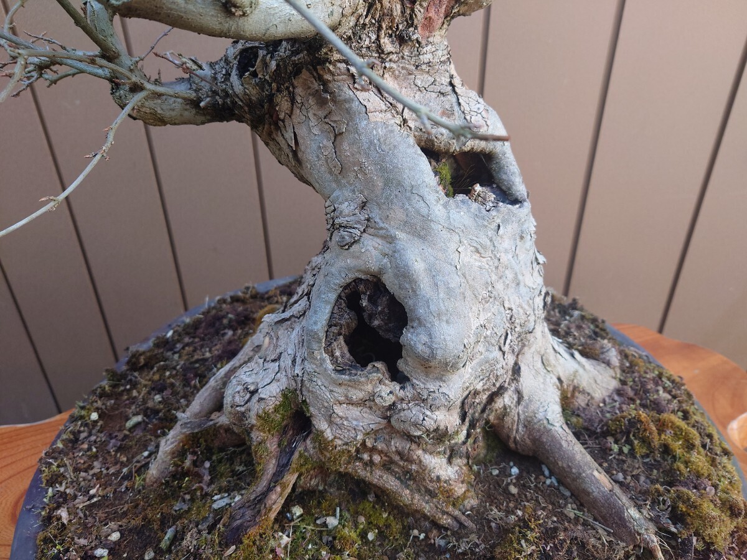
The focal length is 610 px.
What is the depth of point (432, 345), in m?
0.29
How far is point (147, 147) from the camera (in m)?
0.55
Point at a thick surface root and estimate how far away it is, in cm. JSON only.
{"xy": [269, 479], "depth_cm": 32.7}
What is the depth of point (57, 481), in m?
0.35
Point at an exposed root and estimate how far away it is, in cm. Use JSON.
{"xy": [194, 418], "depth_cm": 37.3}
